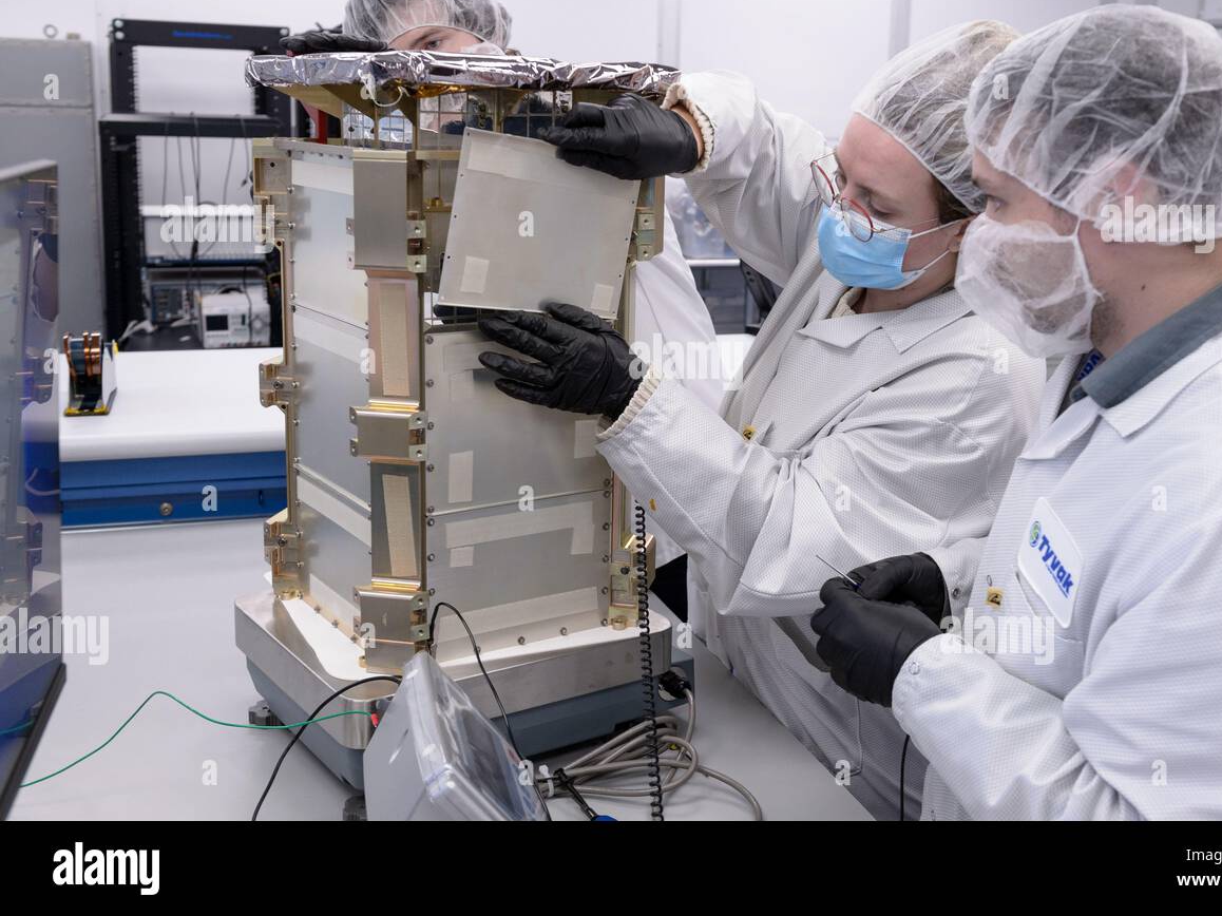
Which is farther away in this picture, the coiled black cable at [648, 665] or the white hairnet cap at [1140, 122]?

The coiled black cable.

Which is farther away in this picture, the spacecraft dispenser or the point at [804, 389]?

The point at [804, 389].

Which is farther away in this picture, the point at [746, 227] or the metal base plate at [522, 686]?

The point at [746, 227].

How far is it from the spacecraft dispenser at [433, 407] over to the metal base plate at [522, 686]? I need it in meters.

~0.30 m

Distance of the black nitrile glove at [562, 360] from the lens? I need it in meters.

1.62 m from the camera.

